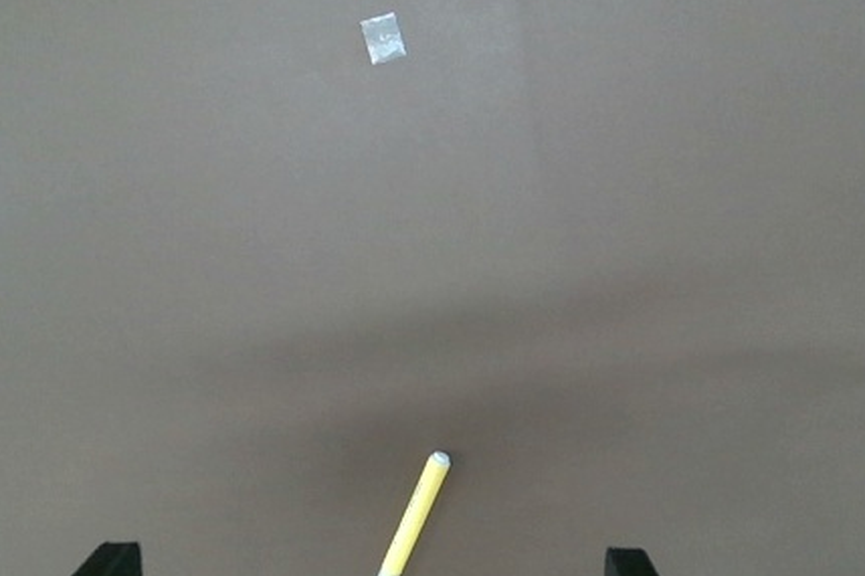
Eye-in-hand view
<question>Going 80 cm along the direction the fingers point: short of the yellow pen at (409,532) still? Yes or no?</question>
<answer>no</answer>
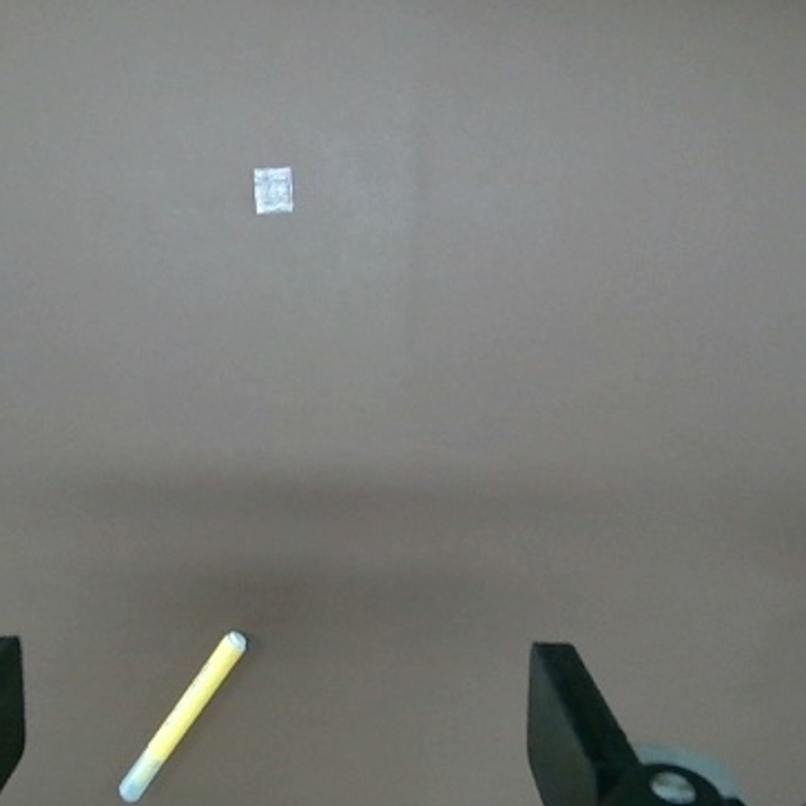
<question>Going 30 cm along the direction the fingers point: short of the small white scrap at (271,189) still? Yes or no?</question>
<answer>yes</answer>
